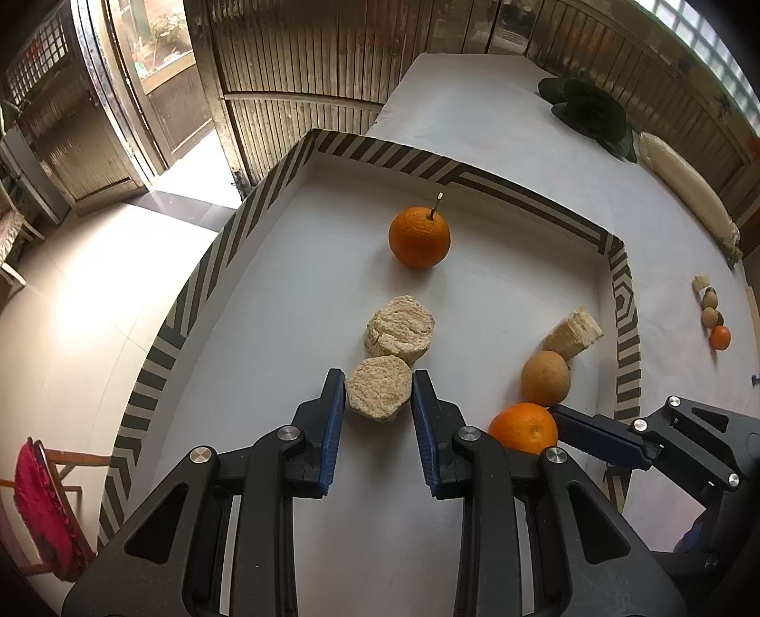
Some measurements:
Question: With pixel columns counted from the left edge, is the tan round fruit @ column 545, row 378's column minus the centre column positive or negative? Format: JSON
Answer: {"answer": "positive"}

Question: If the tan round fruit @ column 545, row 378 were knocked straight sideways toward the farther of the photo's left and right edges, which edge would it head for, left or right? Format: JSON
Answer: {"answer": "left"}

